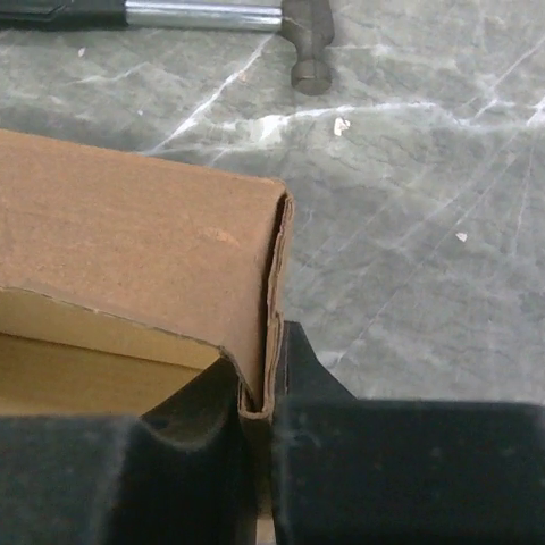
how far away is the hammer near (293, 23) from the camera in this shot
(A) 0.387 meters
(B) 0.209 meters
(B)
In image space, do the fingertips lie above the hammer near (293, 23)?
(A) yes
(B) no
(B)
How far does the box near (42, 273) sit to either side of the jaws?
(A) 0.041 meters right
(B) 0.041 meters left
(B)
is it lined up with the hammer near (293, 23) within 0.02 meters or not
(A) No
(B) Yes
(A)
